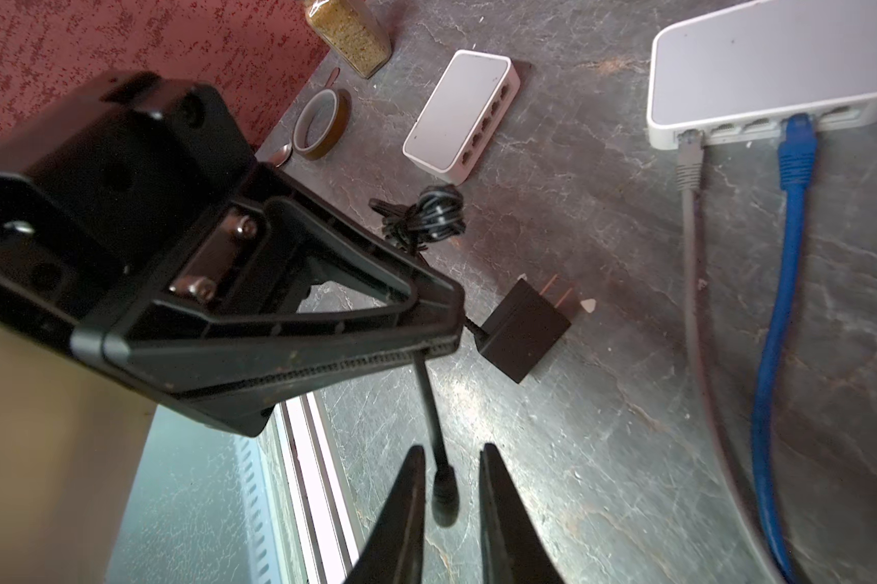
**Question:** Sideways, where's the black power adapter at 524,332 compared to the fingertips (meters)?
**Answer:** Looks like 0.048 meters to the right.

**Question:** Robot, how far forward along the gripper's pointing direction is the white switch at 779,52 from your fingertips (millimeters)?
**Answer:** The white switch at 779,52: 143 millimeters.

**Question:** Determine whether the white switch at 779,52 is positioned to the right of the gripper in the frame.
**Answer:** yes

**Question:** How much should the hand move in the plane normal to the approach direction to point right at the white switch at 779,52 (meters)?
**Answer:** The gripper should go 0.176 meters to the right and 0.102 meters up.

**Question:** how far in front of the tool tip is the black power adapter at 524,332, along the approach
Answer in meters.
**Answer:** 0.104 meters ahead.

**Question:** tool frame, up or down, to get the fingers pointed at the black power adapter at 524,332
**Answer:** You'd move down.

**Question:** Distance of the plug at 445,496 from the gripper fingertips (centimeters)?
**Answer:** Approximately 1.5 centimeters.

